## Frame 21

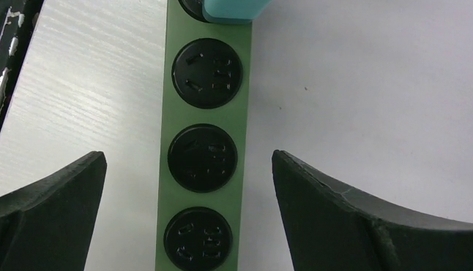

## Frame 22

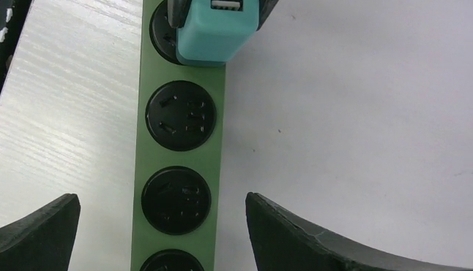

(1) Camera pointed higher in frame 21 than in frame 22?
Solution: no
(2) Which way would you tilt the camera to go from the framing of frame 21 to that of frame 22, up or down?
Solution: up
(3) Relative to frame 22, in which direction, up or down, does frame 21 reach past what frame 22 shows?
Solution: down
